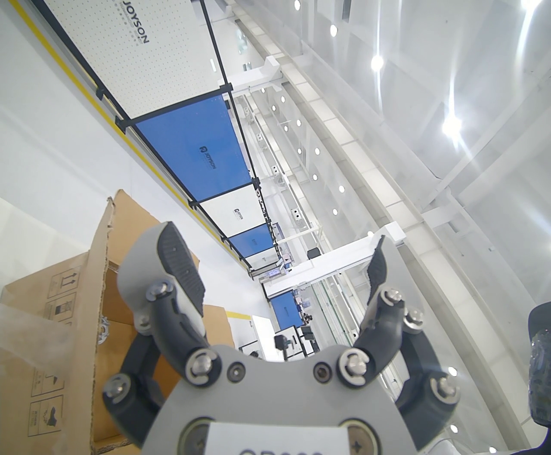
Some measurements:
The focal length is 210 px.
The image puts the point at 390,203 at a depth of 5.33 metres.
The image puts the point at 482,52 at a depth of 2.88 metres.
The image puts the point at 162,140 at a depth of 2.20 metres.
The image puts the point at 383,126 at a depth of 5.17 metres.
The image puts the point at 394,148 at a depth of 5.14 metres.
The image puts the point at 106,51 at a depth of 1.45 metres.
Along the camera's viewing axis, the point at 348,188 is 6.44 metres out.
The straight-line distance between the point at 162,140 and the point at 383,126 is 5.18 metres.
